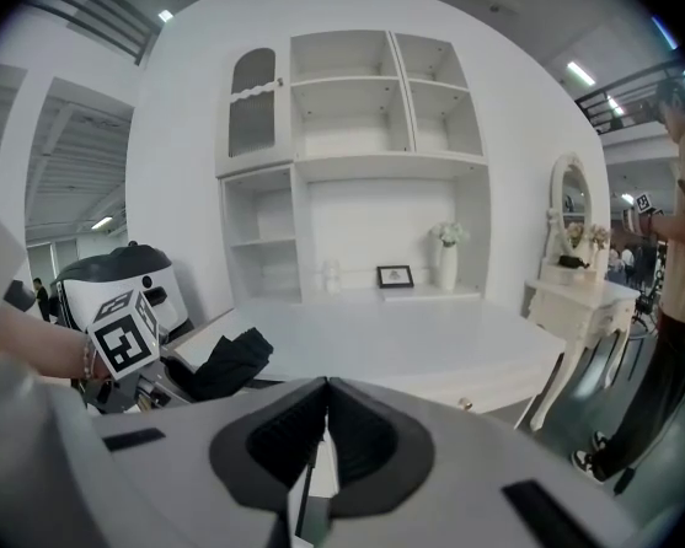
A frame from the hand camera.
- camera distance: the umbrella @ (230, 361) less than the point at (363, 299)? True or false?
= True
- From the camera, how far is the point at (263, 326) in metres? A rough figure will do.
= 0.49
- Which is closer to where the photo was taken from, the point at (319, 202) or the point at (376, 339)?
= point at (376, 339)
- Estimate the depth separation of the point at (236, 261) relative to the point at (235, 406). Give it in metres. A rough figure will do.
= 0.59
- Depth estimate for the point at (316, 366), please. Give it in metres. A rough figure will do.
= 0.32
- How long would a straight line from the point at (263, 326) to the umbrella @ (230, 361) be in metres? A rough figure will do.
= 0.29
